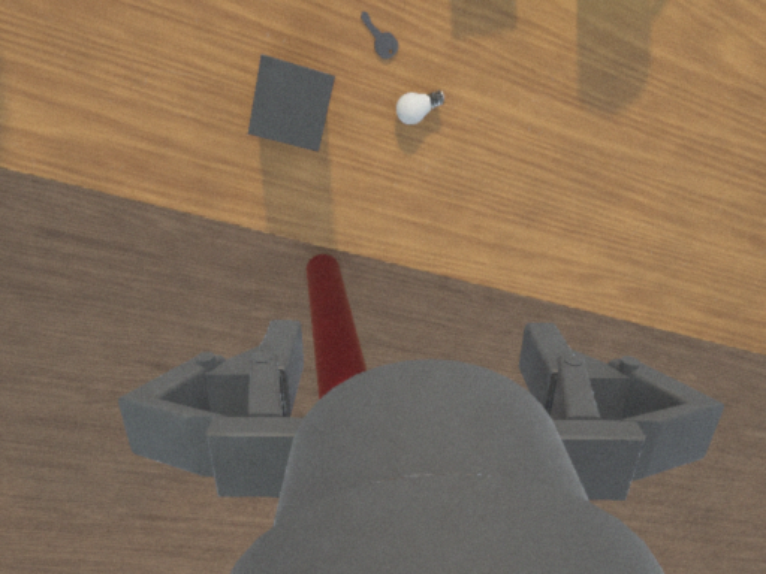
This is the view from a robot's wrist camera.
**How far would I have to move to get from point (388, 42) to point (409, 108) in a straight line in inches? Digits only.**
2.3

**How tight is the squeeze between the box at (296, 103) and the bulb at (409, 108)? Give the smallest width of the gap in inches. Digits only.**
2.7

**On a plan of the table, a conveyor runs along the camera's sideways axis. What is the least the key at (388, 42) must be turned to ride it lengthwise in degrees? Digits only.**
51

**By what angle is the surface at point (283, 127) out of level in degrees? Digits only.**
0

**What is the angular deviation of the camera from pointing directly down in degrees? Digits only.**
26

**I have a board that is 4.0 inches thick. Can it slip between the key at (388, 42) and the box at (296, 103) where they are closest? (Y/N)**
N

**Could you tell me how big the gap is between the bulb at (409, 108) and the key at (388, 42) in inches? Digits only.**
1.3

